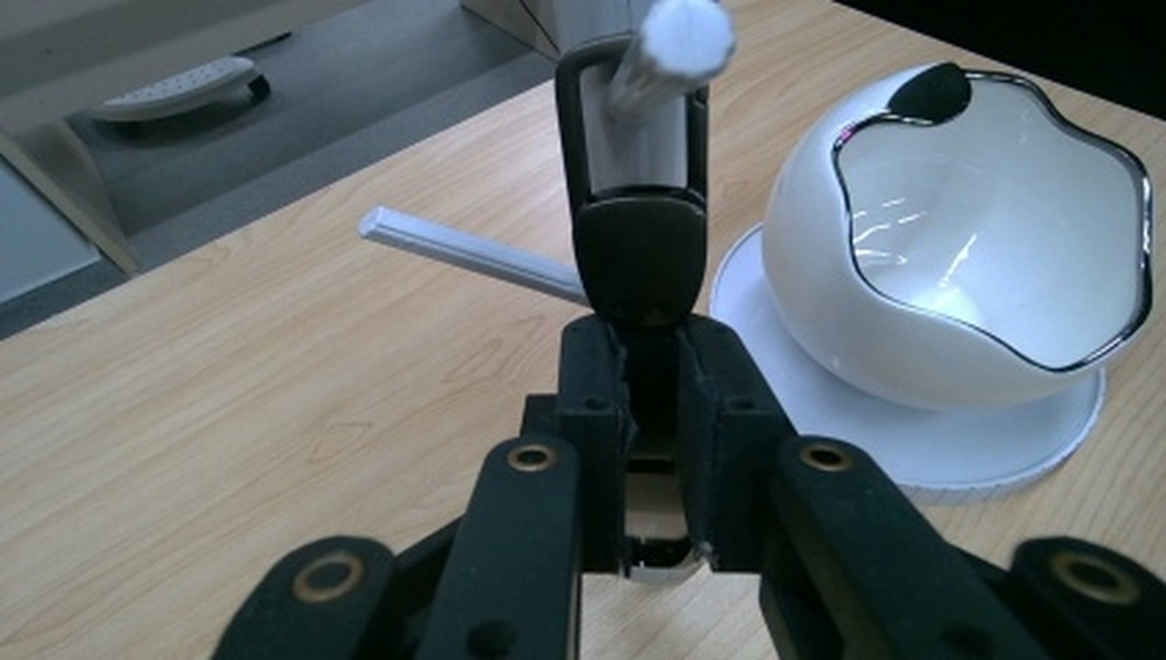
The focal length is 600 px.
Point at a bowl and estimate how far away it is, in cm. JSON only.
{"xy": [958, 226], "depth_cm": 26.5}
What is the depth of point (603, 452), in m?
0.08
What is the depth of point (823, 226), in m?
0.20
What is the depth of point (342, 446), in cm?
27.4
